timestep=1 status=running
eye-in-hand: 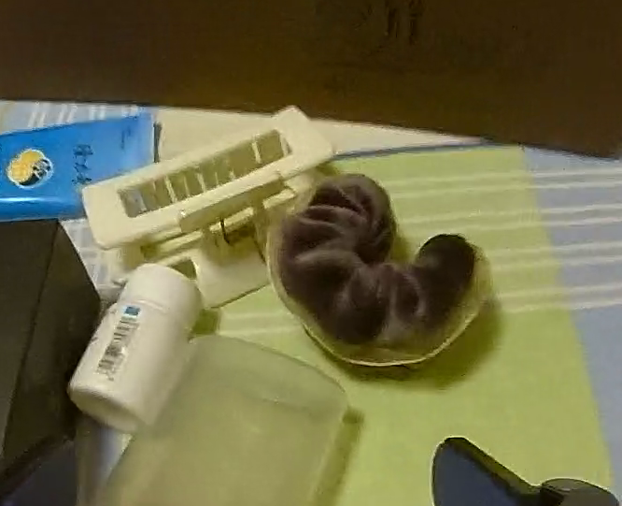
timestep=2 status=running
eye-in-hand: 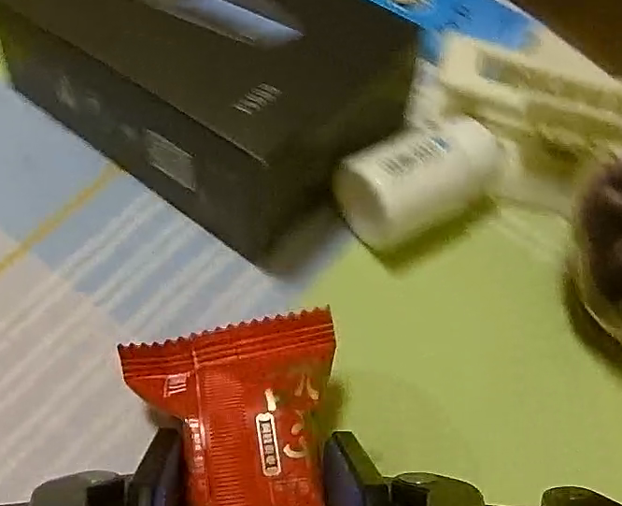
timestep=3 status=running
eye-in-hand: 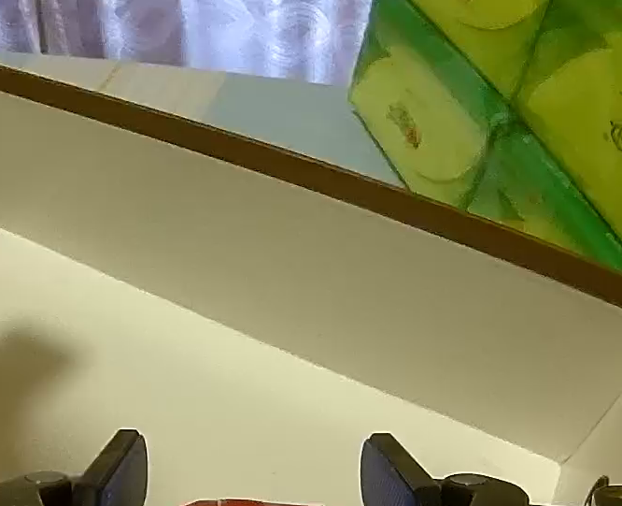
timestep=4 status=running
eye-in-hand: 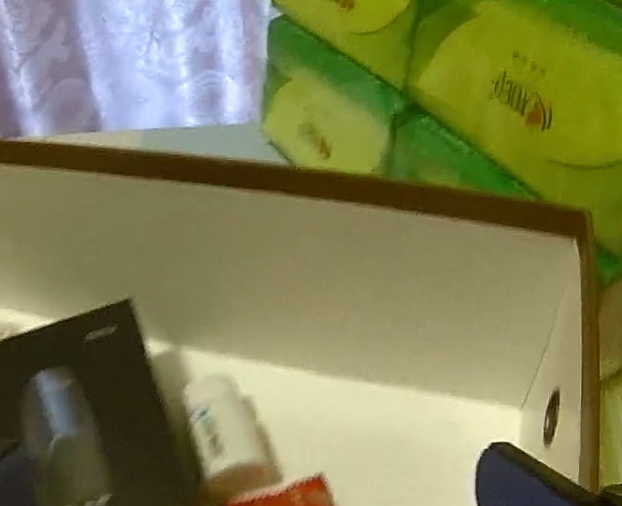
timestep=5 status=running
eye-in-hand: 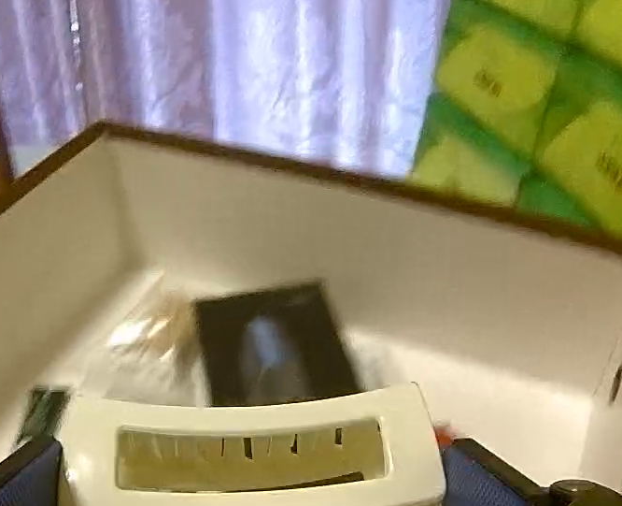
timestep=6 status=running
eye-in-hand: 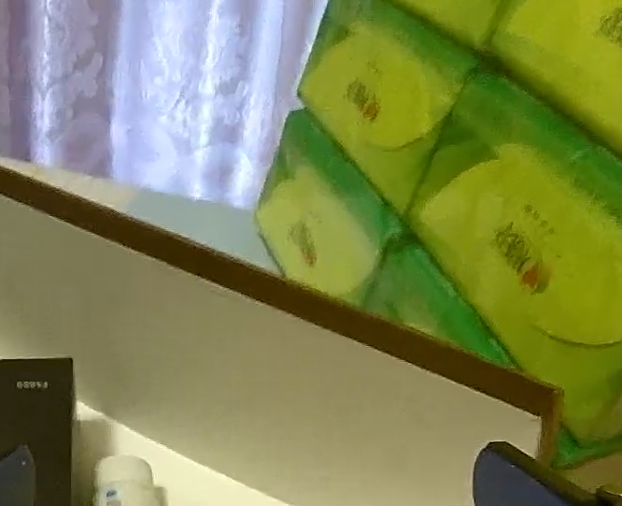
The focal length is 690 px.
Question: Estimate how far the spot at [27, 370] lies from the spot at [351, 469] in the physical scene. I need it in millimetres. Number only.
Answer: 136

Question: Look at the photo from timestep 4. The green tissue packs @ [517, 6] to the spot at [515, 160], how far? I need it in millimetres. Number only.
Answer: 62

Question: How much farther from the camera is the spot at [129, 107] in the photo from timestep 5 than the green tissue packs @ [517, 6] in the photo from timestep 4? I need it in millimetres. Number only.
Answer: 1260

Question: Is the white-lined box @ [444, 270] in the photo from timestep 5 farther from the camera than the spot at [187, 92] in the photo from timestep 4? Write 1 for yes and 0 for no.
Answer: 0

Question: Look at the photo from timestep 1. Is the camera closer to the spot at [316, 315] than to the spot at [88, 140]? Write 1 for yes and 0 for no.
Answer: 1

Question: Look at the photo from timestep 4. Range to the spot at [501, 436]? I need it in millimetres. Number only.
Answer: 294

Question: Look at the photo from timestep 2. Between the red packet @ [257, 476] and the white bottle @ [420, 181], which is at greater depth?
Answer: white bottle

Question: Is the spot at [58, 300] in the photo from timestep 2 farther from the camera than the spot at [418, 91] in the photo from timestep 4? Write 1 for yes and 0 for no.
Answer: 0

